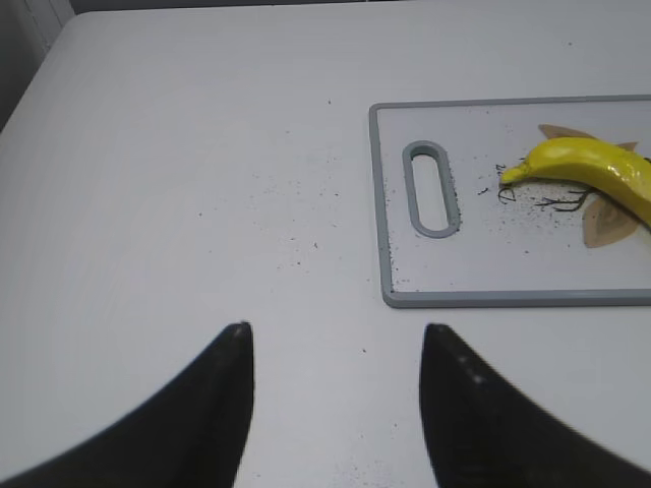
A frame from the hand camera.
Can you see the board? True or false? true
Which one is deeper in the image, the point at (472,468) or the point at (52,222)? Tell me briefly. That would be the point at (52,222).
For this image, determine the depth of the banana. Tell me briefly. Roughly 406 mm.
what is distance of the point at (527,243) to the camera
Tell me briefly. Roughly 396 mm from the viewpoint.
